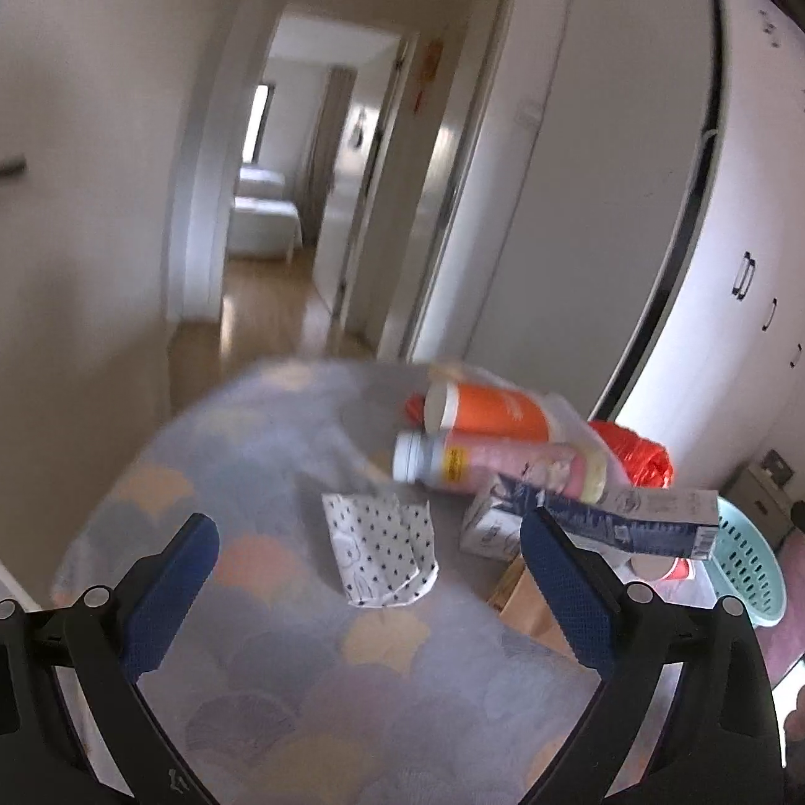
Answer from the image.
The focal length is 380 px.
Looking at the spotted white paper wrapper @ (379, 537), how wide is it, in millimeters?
It measures about 63 millimeters.
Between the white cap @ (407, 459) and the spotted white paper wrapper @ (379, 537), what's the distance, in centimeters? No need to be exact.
It's about 7 centimeters.
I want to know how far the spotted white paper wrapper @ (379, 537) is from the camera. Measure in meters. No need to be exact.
The camera is 0.24 meters from the spotted white paper wrapper @ (379, 537).
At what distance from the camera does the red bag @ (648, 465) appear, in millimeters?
It's roughly 337 millimeters from the lens.
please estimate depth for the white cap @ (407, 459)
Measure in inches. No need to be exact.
11 inches from the camera.
